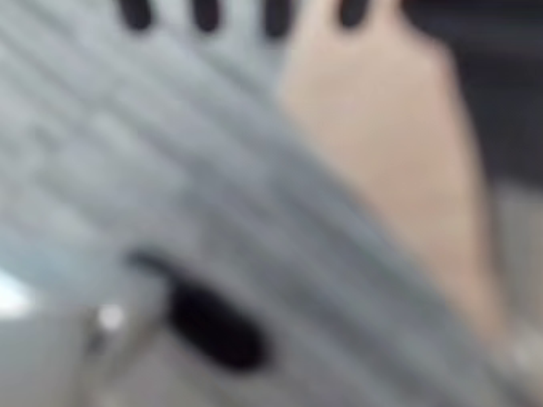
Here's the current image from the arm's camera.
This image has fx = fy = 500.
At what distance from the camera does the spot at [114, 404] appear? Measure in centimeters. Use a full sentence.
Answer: Looking through the camera, the spot at [114, 404] is about 51.7 centimetres away.
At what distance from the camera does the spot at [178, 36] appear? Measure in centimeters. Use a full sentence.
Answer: Looking through the camera, the spot at [178, 36] is about 60.9 centimetres away.
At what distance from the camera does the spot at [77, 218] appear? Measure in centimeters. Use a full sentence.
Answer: Looking through the camera, the spot at [77, 218] is about 55.5 centimetres away.
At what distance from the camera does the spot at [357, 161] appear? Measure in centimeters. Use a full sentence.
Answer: Looking through the camera, the spot at [357, 161] is about 48.0 centimetres away.
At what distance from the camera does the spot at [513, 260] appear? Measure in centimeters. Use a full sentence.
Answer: Looking through the camera, the spot at [513, 260] is about 13.9 centimetres away.
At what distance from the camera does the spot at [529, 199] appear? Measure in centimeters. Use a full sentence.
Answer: Looking through the camera, the spot at [529, 199] is about 12.4 centimetres away.
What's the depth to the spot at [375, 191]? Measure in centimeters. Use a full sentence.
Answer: The depth of the spot at [375, 191] is 48.8 centimetres.
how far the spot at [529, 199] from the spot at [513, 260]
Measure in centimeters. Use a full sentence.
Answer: The estimated distance from the spot at [513, 260] to the spot at [529, 199] is 2.2 centimetres.
